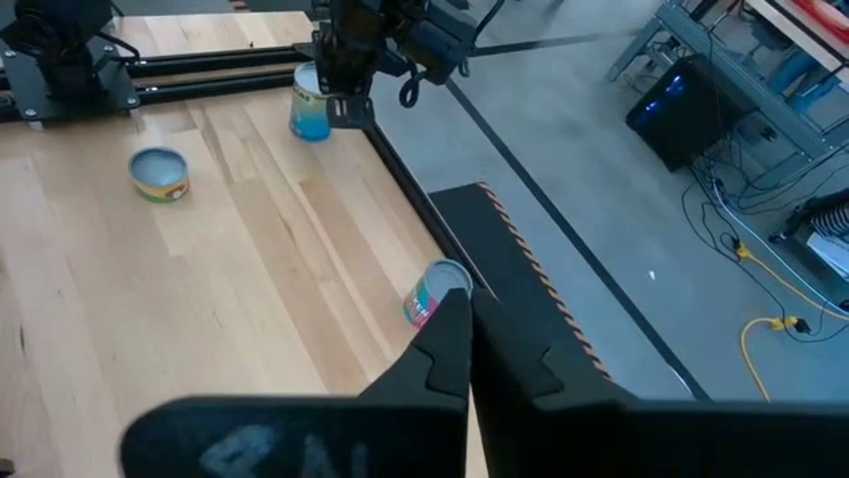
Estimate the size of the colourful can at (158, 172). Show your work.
True size ~ 7.0 cm
Opposite edges: (158, 148), (158, 202)
Size in the image = 202 - 148 = 54 px
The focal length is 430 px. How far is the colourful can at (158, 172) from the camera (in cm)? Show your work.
Depth = focal length * true size / size in the image = 430 * 7.0 / 54 = 55.7 cm
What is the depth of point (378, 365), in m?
0.53
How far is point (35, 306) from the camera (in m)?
0.44
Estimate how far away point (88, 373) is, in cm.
42.3
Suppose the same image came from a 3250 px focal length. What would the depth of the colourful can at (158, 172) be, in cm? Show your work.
Depth = focal length * true size / size in the image = 3250 * 7.0 / 54 = 421.3 cm
